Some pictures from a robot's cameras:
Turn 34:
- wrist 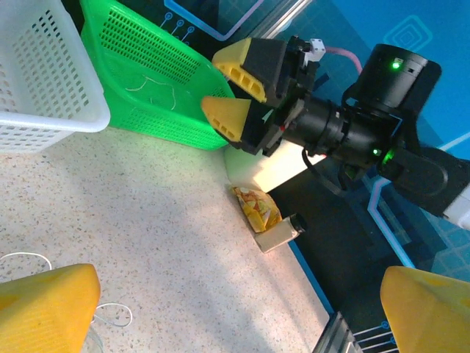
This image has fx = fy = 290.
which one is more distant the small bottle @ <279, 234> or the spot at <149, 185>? the small bottle @ <279, 234>
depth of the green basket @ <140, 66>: 62.3 centimetres
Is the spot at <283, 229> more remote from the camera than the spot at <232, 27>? no
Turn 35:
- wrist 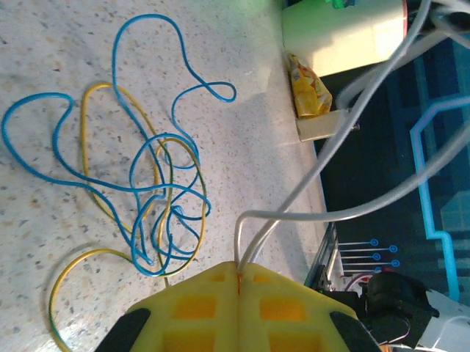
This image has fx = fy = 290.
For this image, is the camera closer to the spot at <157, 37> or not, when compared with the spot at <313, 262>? yes
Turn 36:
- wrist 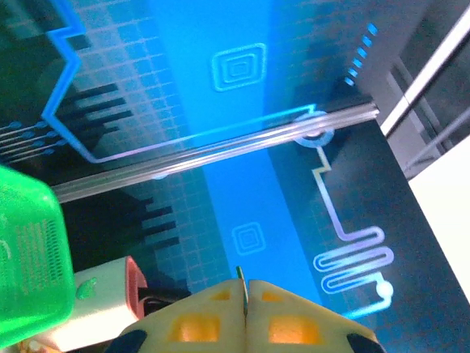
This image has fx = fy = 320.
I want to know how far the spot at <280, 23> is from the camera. 57.0 centimetres
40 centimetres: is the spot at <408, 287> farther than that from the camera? yes
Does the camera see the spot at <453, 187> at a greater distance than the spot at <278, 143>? yes
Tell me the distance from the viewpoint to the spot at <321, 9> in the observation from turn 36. 56.5 centimetres
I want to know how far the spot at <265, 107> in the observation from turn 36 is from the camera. 79.4 centimetres
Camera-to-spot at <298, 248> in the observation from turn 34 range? 77.4 centimetres
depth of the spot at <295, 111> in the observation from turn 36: 84.8 centimetres
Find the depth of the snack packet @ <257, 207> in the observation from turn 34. 61.1 centimetres
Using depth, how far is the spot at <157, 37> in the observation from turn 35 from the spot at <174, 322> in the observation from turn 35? 20.0 centimetres
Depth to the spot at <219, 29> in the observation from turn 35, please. 30.0 centimetres
